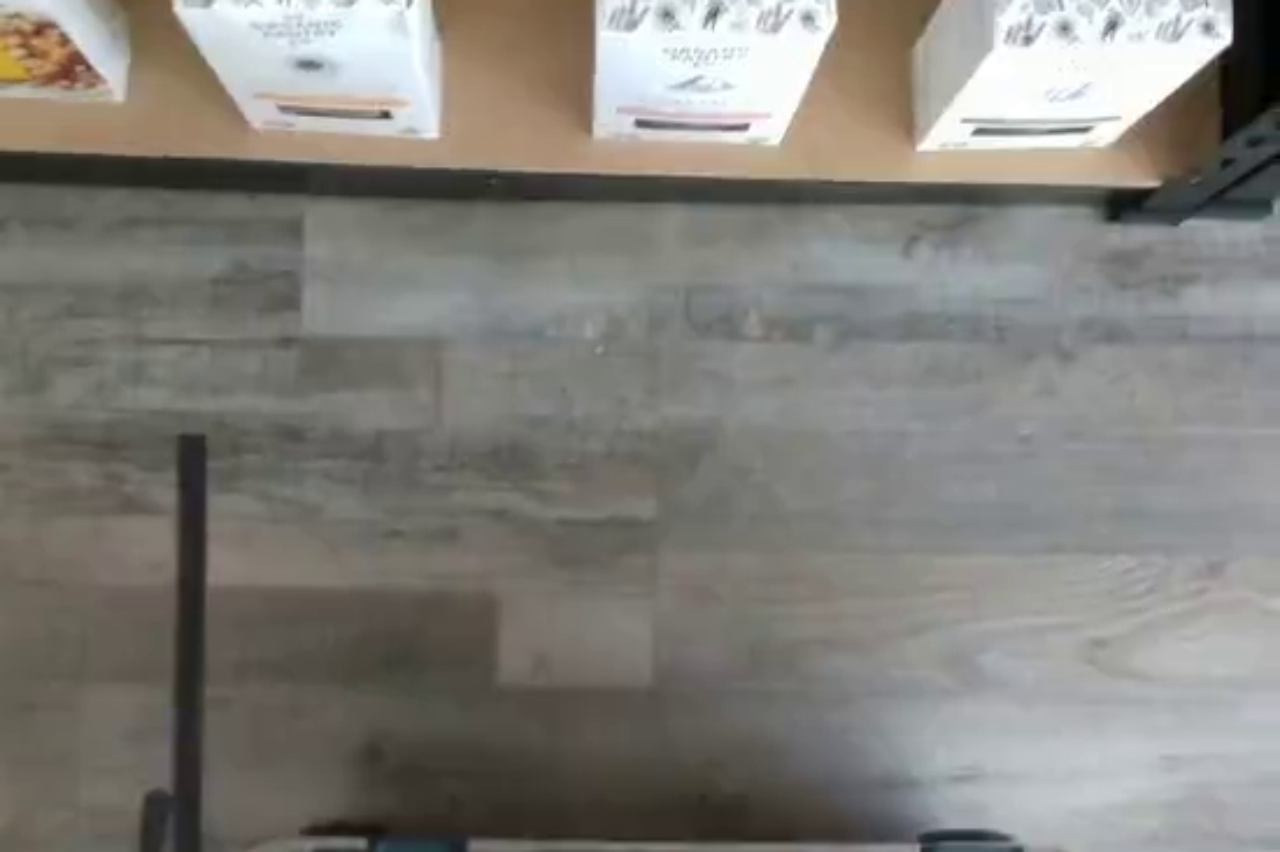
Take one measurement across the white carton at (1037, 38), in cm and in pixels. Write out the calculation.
Physical size ≈ 17.9 cm
Edge pixels: (922, 38), (1229, 38)
Size in the image = 1229 - 922 = 307 px
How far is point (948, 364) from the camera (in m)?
0.95
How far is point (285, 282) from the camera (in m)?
0.96
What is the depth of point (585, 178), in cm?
91.0
